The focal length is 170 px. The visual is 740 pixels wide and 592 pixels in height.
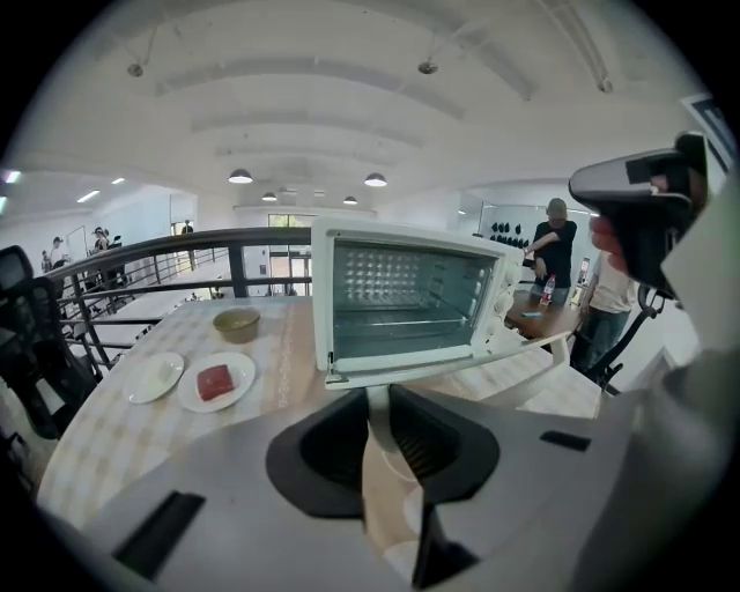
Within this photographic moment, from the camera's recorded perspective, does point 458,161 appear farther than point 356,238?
Yes

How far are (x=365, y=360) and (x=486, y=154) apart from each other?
11.932ft

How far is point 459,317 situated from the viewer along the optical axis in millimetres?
404

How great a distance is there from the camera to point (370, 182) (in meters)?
3.490

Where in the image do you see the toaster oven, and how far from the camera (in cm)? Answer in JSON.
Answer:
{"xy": [324, 304], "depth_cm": 24.1}

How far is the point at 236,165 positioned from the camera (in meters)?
3.633

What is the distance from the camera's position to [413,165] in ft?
13.389

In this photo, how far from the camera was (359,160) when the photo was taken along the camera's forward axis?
168.80 inches

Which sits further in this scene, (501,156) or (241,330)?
(501,156)

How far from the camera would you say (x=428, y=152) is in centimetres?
343.7

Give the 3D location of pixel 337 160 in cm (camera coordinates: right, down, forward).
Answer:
(-104.8, -404.3, 425.2)

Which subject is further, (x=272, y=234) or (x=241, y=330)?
(x=272, y=234)

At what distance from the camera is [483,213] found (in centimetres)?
377.7

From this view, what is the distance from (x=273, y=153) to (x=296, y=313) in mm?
5615

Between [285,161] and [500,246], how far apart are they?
20.265ft

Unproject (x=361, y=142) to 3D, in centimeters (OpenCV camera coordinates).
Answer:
(-29.2, -391.6, 351.3)

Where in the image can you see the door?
[463, 363]

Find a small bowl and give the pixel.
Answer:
(237, 324)

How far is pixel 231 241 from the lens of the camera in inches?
22.59

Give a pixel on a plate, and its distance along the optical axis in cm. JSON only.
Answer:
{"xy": [239, 387], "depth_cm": 22.9}

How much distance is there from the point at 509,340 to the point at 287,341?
0.640 meters
